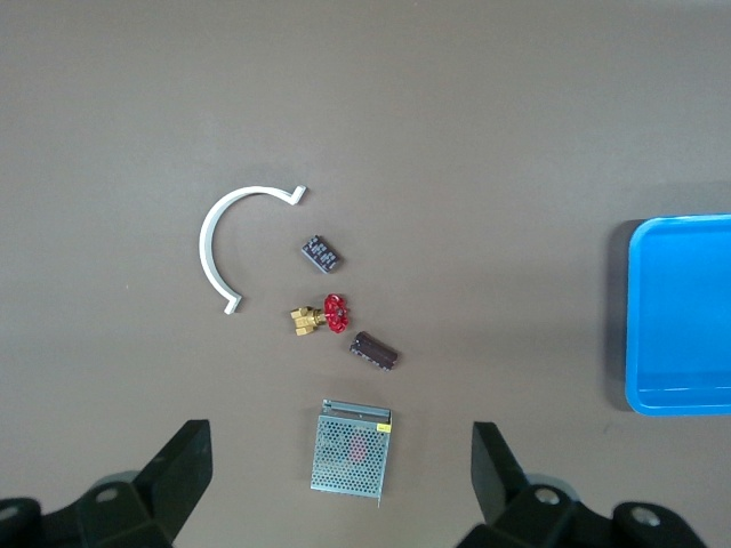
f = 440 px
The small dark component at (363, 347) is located 43cm from the end effector's fingertips.
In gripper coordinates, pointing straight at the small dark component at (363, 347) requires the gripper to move down.
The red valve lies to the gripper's left.
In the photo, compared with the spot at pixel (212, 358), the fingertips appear lower.
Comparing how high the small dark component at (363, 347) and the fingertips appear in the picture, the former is higher.
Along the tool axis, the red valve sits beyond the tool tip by 41cm.
